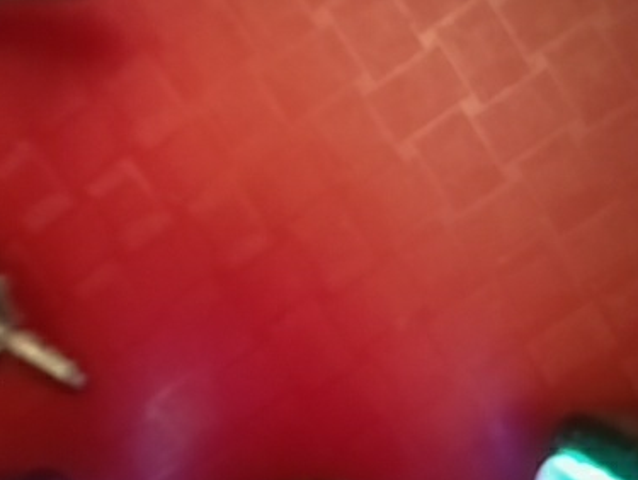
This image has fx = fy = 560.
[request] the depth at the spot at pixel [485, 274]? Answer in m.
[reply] 0.066 m
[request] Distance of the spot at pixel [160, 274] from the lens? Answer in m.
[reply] 0.066 m
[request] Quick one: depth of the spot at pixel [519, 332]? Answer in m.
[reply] 0.066 m
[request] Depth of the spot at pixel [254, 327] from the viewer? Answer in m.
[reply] 0.066 m
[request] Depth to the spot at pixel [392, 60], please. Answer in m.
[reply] 0.066 m
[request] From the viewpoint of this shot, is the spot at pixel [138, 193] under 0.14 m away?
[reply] Yes
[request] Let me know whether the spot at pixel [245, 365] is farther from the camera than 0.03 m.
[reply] Yes
